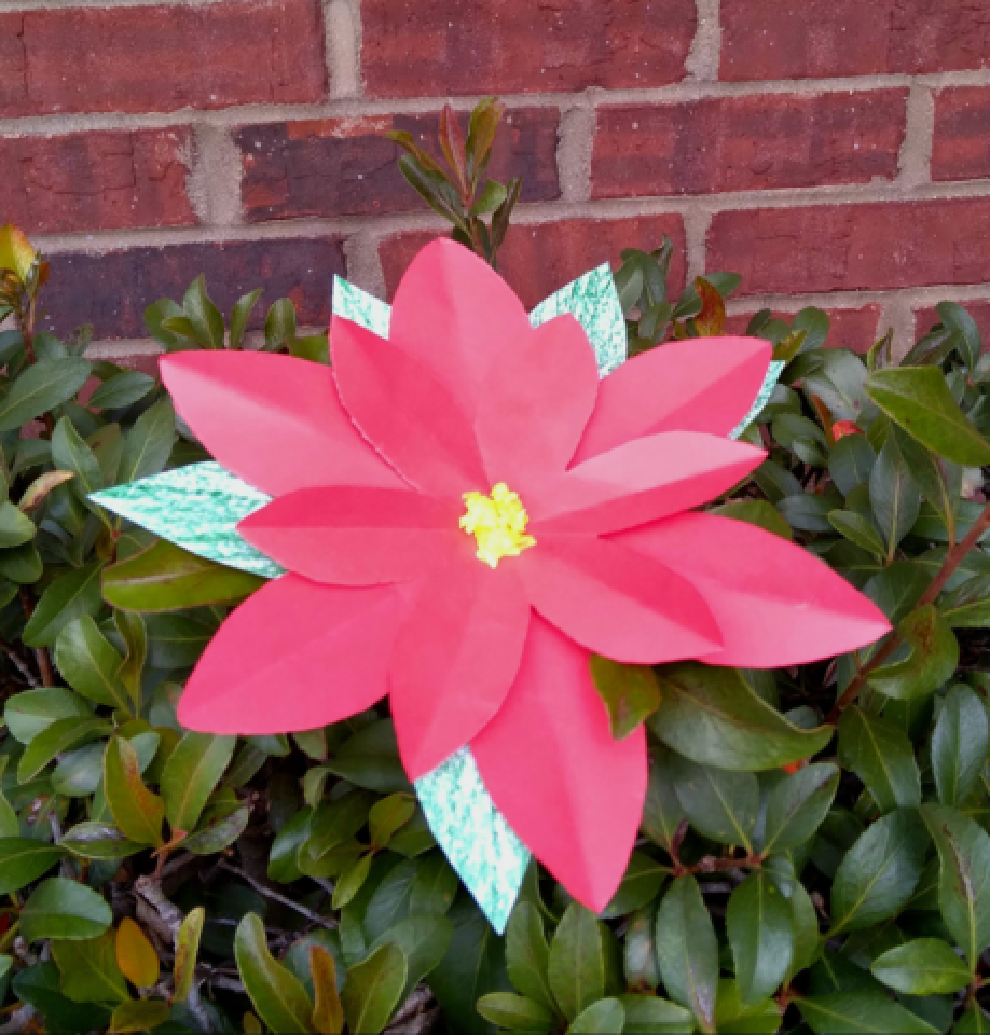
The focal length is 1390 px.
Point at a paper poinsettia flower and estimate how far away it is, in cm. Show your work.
Location: (495, 553)
Opposite edges: (165, 378), (863, 643)
Span in pixels = √((863 - 165)² + (643 - 378)²) = 747 px
Actual span ≈ 25.6 cm
Depth = focal length · actual span / span in pixels = 1390 · 25.6 / 747 = 47.6 cm
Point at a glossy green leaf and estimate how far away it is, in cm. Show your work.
Location: (727, 721)
Opposite edges: (661, 695), (816, 753)
Span in pixels = √((816 - 661)² + (753 - 695)²) = 165 px
Actual span ≈ 5.5 cm
Depth = focal length · actual span / span in pixels = 1390 · 5.5 / 165 = 46.3 cm
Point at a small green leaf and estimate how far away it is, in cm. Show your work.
Location: (173, 581)
Opposite edges: (104, 581), (264, 581)
Span in pixels = 264 - 104 = 160 px
Actual span ≈ 5.5 cm
Depth = focal length · actual span / span in pixels = 1390 · 5.5 / 160 = 47.8 cm
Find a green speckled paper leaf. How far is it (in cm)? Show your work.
Location: (195, 514)
Opposite edges: (98, 492), (281, 568)
Span in pixels = √((281 - 98)² + (568 - 492)²) = 198 px
Actual span ≈ 7.0 cm
Depth = focal length · actual span / span in pixels = 1390 · 7.0 / 198 = 49.1 cm
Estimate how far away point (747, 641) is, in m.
0.456
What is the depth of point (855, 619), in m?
0.453
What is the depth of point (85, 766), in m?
0.543
